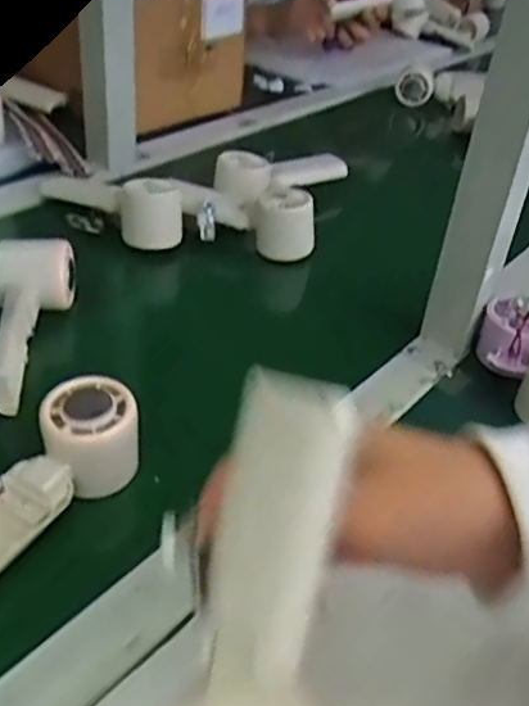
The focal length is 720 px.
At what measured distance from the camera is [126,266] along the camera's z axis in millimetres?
714

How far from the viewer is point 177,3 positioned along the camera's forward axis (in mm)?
825

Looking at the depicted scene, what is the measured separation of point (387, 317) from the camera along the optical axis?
135.5 centimetres

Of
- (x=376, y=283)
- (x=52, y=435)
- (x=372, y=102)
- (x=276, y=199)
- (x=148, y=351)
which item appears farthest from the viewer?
(x=376, y=283)

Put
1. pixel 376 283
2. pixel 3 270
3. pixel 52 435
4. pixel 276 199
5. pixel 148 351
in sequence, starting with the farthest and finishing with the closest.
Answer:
pixel 376 283 > pixel 148 351 > pixel 276 199 > pixel 3 270 > pixel 52 435

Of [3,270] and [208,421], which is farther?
[208,421]

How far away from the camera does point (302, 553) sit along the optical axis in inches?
10.14

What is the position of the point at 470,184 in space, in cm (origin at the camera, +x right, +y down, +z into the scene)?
(14.9, -12.2, 51.4)

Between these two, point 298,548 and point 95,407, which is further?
point 95,407

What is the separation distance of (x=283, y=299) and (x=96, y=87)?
0.960ft

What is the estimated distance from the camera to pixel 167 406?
2.764ft

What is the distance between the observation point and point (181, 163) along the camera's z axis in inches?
36.03

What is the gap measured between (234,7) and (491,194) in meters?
0.523

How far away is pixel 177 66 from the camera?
859mm

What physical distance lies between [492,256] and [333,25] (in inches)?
26.21

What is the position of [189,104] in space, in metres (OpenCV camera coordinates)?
(-0.095, -0.314, 0.902)

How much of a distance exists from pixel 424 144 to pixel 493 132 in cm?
64.9

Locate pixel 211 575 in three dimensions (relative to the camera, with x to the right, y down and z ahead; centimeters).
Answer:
(-1.9, 8.0, 26.6)

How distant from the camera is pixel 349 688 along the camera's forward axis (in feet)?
1.109

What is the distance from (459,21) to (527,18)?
94.8 cm

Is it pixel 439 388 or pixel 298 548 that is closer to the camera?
pixel 298 548

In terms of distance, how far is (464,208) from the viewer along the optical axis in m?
0.527

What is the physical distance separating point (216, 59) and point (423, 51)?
1.752 feet
